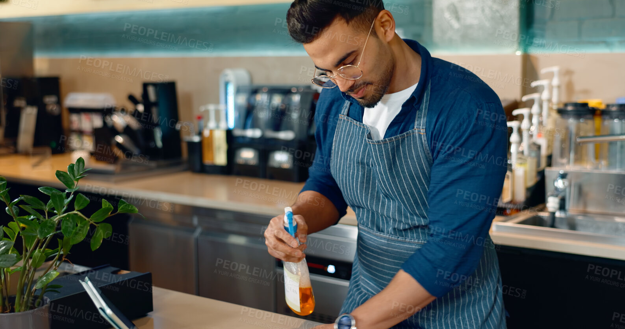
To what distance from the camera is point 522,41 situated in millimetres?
2724

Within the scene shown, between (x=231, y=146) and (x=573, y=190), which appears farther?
(x=231, y=146)

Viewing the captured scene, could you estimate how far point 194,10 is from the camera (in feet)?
12.0

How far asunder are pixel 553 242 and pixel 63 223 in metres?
1.52

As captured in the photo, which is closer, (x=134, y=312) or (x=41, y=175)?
(x=134, y=312)

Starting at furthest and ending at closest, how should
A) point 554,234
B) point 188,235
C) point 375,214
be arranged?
point 188,235 > point 554,234 > point 375,214

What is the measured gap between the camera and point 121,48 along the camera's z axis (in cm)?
403

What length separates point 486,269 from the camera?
160 centimetres

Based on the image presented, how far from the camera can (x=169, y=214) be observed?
2.92m

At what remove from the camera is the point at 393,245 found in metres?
1.63

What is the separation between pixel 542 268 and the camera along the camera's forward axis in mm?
2091

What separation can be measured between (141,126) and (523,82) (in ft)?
6.66

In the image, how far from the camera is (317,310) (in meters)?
2.52

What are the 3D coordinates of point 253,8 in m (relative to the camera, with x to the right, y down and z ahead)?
(-0.32, -0.86, 3.50)

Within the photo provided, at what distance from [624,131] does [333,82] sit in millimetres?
1491

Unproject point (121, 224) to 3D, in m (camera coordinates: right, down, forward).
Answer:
(-0.94, 0.30, 3.14)

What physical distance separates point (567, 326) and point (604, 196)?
576 mm

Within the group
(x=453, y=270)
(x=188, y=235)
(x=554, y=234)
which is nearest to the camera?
(x=453, y=270)

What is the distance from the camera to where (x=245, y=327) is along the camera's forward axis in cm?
141

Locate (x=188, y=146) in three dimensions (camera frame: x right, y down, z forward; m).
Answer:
(-0.67, -0.10, 3.45)

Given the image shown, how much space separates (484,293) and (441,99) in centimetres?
51

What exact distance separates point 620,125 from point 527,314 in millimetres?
847

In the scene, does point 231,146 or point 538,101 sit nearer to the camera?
point 538,101
